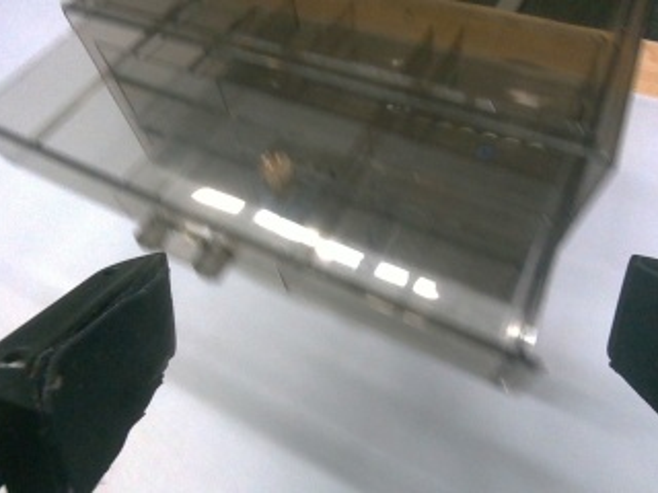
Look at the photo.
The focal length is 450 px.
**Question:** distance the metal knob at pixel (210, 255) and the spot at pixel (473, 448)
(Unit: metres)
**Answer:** 0.136 metres

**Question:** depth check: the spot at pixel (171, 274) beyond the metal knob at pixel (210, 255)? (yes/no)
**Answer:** yes

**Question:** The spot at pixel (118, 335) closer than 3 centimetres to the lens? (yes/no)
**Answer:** no

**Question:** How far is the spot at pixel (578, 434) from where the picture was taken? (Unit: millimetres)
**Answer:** 185 millimetres

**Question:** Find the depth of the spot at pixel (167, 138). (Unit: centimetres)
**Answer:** 25.3 centimetres

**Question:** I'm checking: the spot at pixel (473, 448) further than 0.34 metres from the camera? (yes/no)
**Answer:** no

